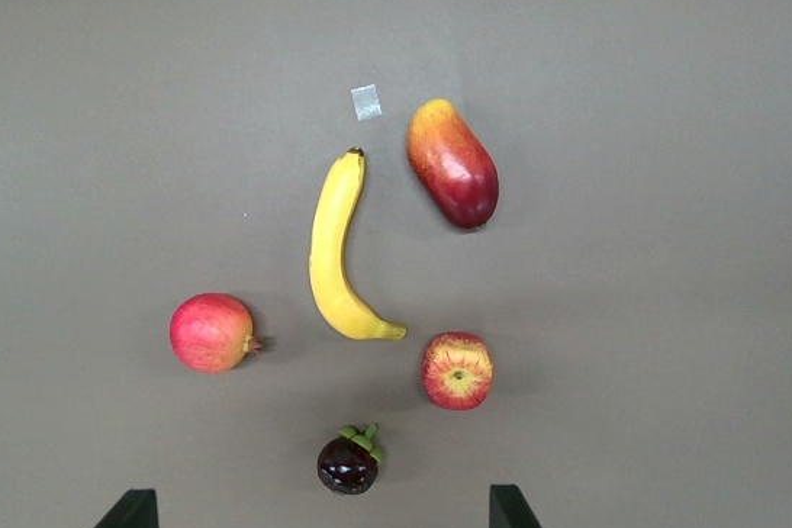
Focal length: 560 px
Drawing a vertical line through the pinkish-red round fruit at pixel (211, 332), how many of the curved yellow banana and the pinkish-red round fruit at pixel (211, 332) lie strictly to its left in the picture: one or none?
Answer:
none
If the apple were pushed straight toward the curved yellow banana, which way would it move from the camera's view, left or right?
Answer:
left
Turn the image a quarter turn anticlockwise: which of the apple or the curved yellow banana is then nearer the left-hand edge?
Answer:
the curved yellow banana
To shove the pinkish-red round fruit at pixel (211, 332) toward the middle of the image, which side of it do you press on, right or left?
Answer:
left
